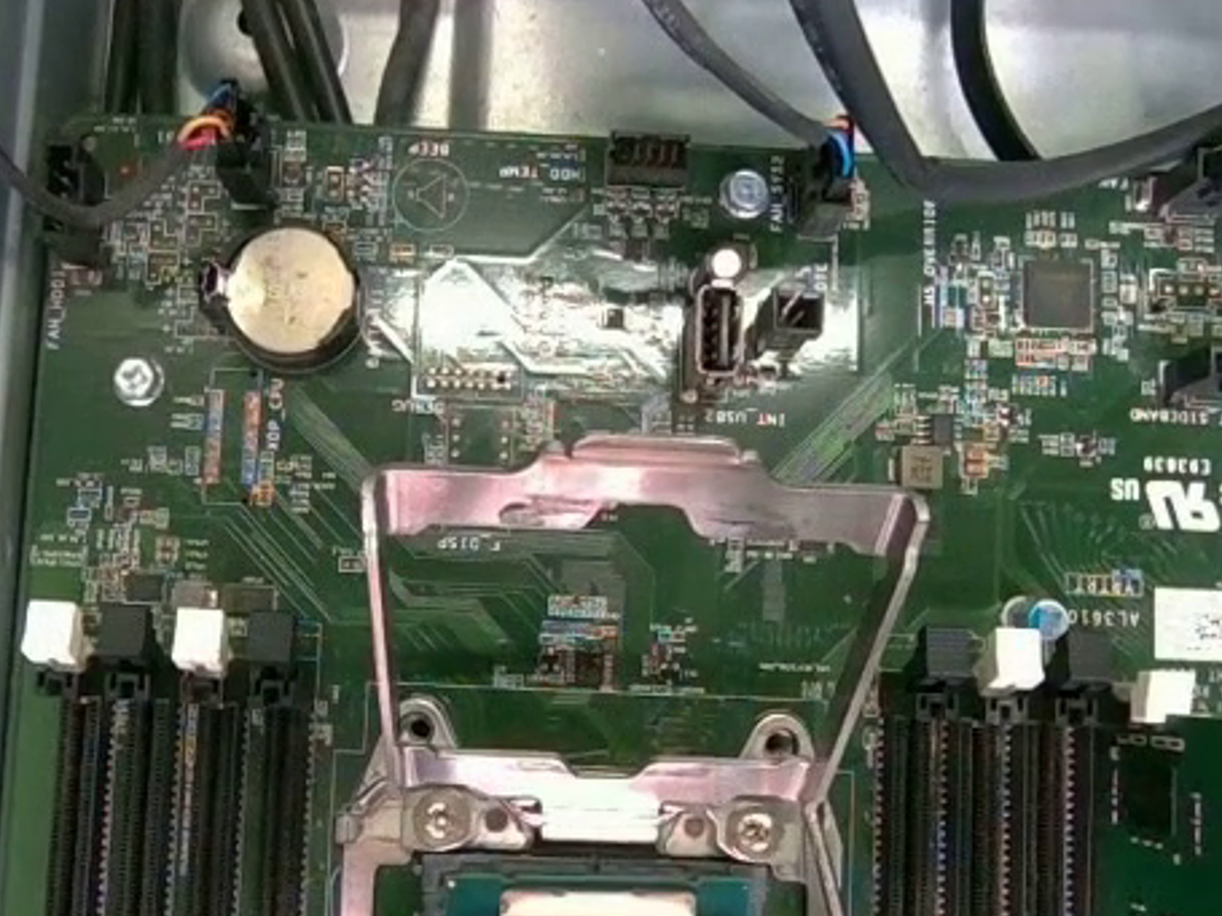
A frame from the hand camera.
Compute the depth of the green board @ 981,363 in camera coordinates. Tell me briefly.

The green board @ 981,363 is at a depth of 0.171 m.

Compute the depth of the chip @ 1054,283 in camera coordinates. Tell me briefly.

The chip @ 1054,283 is at a depth of 0.172 m.

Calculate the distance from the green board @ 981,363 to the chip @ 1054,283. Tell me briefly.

The direct distance between the green board @ 981,363 and the chip @ 1054,283 works out to 0.018 m.

